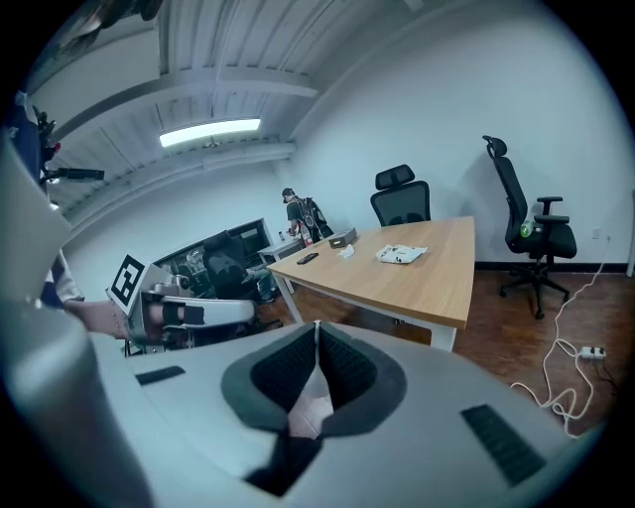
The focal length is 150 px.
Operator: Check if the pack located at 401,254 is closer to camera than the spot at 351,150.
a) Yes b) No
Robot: a)
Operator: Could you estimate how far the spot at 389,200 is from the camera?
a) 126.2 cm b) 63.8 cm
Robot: a)
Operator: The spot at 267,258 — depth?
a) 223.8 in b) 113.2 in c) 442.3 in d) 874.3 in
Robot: b)
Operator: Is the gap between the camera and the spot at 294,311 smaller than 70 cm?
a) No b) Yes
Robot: a)
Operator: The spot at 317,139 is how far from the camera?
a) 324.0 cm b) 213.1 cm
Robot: b)
